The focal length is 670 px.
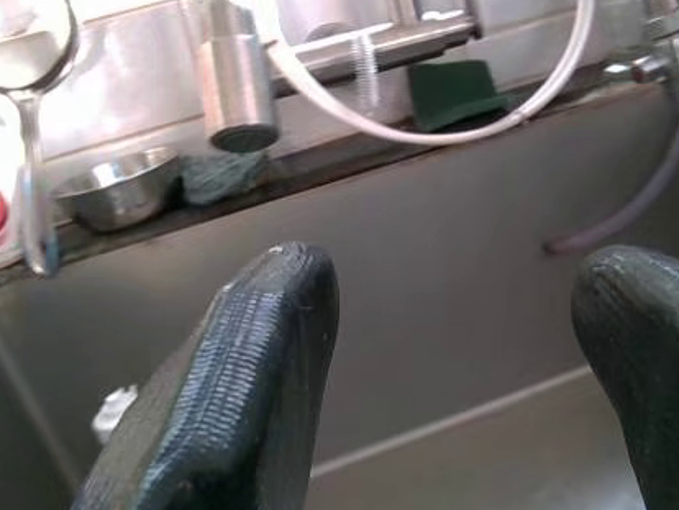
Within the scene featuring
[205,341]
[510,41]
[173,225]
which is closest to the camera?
[205,341]

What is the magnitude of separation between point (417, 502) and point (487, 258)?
17.9cm

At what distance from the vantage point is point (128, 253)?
43.7 centimetres

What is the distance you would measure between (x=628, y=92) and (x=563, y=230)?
11.0 centimetres

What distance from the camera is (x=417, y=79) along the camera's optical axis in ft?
1.577

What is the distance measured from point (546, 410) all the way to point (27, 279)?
37.4 centimetres

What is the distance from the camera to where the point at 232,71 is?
0.711ft

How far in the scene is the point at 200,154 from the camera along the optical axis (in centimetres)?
48.3

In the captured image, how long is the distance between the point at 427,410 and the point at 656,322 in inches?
17.85

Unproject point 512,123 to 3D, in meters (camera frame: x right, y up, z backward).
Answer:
(0.117, 0.089, -0.431)

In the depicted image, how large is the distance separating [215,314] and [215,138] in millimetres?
156

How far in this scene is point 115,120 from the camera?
0.475 metres

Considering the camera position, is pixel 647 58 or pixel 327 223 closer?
pixel 647 58

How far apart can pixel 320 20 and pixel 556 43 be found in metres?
0.183

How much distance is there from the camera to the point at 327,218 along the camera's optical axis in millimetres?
447

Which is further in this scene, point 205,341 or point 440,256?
point 440,256

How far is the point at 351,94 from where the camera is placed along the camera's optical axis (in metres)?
0.439

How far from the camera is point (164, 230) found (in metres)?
0.437

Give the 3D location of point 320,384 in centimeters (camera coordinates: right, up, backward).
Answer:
(-0.2, -1.8, -9.2)

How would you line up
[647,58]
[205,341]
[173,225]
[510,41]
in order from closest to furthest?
[205,341] < [647,58] < [173,225] < [510,41]

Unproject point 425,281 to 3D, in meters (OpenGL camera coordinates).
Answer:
(0.063, -0.018, -0.473)

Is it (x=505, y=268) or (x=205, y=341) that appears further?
(x=505, y=268)

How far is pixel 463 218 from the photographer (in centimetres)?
46.1
